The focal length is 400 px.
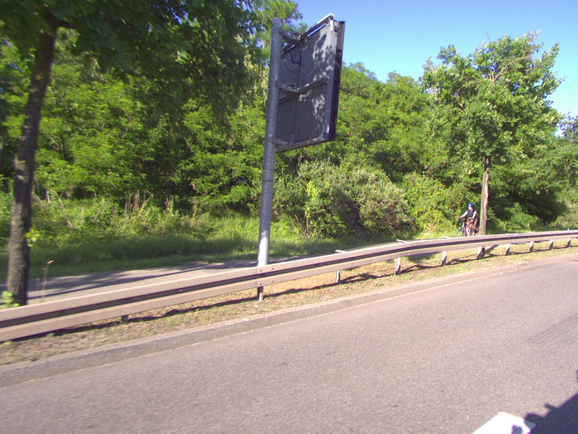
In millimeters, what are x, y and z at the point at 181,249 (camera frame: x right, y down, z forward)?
(-2844, 826, 10760)

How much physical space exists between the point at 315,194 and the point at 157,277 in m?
8.79

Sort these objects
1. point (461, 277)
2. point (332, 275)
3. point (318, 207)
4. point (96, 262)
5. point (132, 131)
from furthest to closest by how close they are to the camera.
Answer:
point (318, 207)
point (132, 131)
point (96, 262)
point (461, 277)
point (332, 275)

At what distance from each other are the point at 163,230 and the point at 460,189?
1618cm

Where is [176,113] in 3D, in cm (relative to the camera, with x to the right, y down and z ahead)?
(-190, -170, 689)

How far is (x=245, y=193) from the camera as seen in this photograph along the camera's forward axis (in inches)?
710

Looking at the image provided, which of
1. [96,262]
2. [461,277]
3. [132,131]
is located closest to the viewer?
[461,277]

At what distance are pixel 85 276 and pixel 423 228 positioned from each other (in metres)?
16.6

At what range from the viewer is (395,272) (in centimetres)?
875

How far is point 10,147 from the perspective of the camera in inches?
894

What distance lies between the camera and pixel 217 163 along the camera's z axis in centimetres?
1550

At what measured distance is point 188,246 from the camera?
36.0ft

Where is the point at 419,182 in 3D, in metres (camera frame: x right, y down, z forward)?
(7.58, -1.92, 22.33)

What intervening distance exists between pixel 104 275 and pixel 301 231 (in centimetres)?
991

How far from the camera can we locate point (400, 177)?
87.1 feet

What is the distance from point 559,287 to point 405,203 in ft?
35.4

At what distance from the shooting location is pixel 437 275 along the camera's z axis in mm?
8519

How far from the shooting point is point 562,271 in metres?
10.0

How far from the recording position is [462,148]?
1248 centimetres

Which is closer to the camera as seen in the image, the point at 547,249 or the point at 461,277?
the point at 461,277

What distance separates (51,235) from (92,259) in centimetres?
340

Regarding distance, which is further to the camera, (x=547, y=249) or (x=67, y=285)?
(x=547, y=249)

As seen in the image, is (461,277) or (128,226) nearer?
(461,277)
